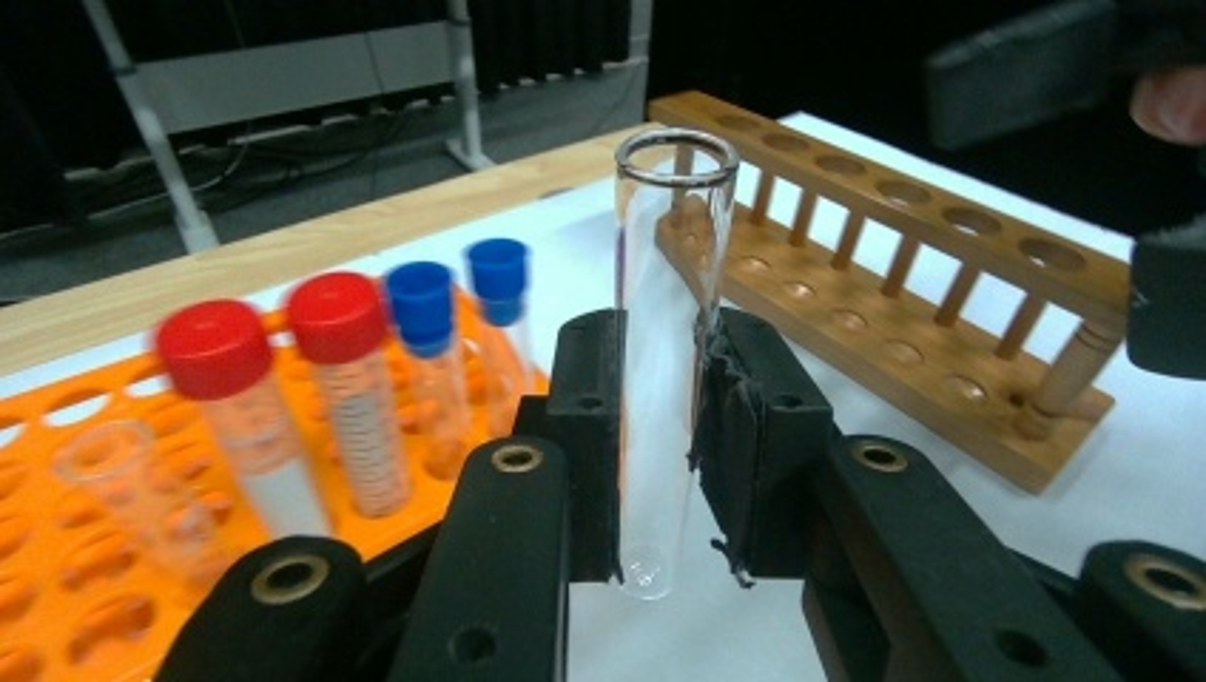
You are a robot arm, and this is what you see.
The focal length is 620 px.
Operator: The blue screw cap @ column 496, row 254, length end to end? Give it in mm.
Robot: 22 millimeters.
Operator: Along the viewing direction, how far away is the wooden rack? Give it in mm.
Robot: 262 millimeters.
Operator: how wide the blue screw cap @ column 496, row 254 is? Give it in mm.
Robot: 13 millimeters.
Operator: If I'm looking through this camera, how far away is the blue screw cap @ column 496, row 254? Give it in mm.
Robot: 159 millimeters.
